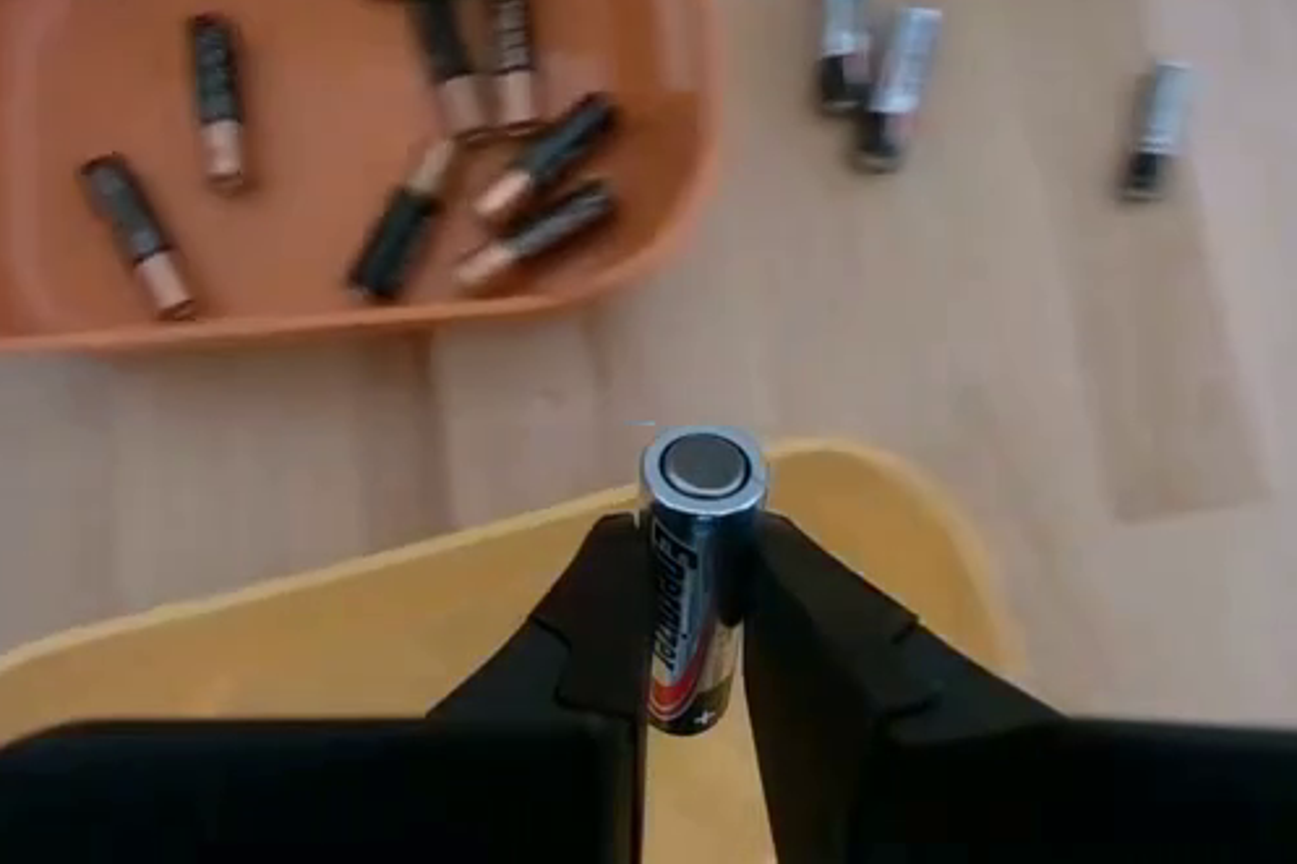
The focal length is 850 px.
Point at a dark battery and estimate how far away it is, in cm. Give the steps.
Pixel: (400, 233)
Opposite edges: (368, 293), (450, 141)
Size in the image = √((450 - 368)² + (293 - 141)²) = 173 px
True size ≈ 4.9 cm
Distance = focal length · true size / size in the image = 850 · 4.9 / 173 = 24.1 cm
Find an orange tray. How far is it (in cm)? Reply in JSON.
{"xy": [1, 32], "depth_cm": 24.1}
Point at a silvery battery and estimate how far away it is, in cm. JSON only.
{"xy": [703, 460], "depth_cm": 9.6}
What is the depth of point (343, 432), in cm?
23.5
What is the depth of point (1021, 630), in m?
0.23
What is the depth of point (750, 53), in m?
0.26
